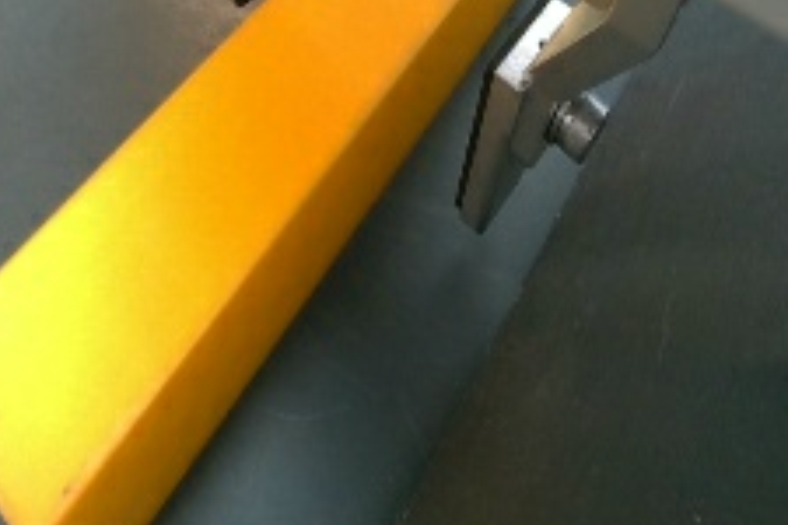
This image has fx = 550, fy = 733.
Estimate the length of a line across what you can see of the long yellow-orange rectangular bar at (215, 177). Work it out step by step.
Real size ≈ 5.1 cm
Edge pixels: (144, 127), (330, 259)
Size in pixels = sqrt((330 - 144)^2 + (259 - 127)^2) = 228 px
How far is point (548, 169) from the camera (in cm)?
16.3
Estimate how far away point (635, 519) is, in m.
0.084
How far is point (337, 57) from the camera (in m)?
0.131
